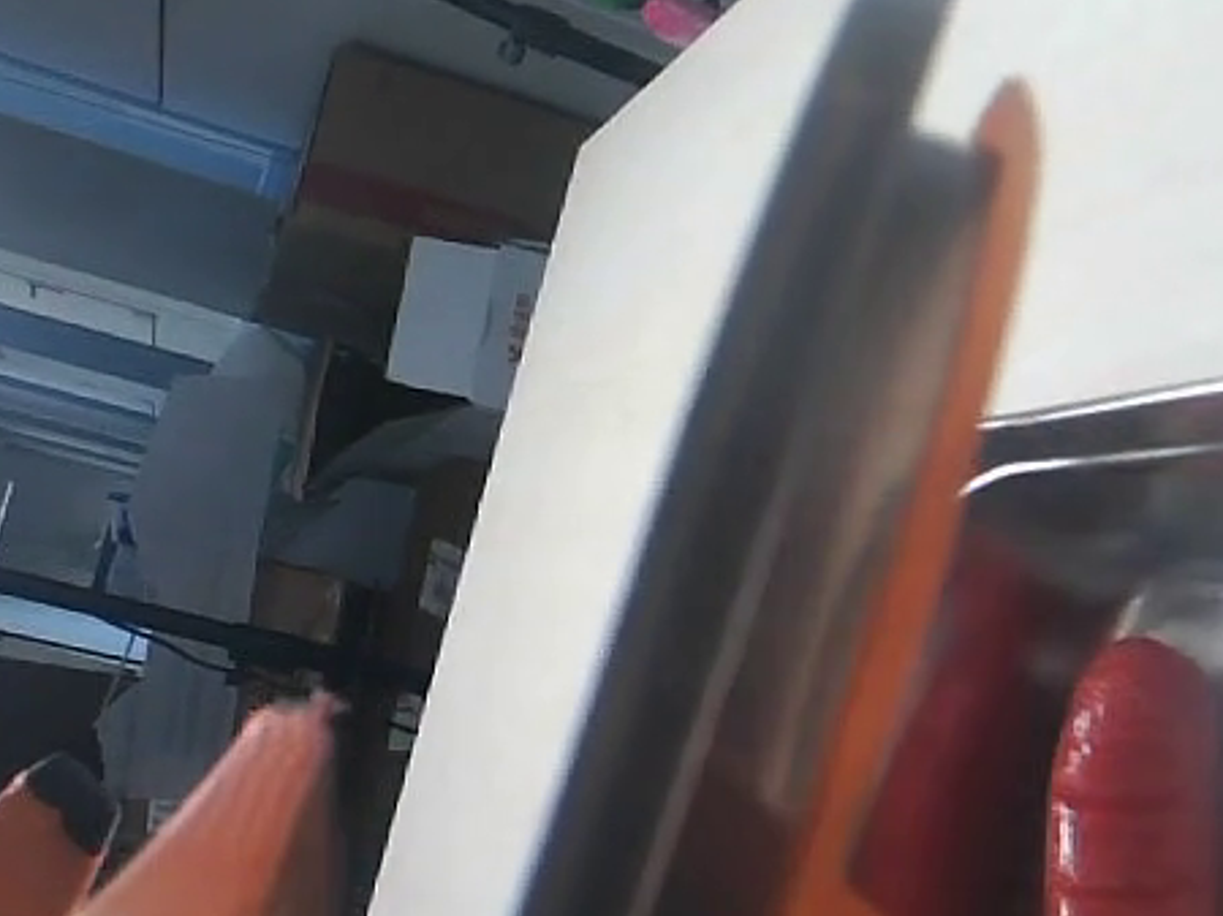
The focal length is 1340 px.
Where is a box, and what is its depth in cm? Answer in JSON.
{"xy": [466, 313], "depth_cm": 167.3}
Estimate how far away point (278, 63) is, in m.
2.065
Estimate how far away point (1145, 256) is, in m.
0.329
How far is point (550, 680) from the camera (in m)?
0.685
